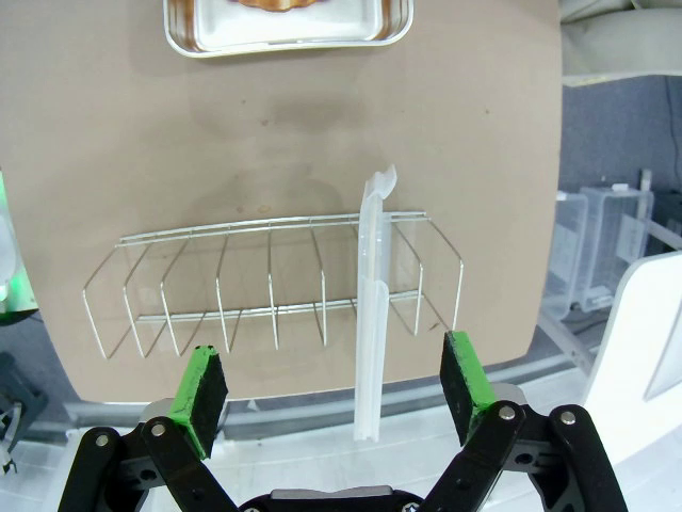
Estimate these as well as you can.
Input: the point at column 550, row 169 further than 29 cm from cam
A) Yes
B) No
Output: A) Yes
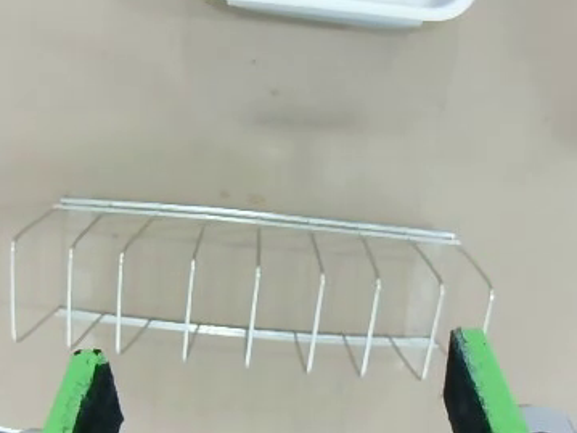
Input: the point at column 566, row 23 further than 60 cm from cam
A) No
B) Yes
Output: A) No
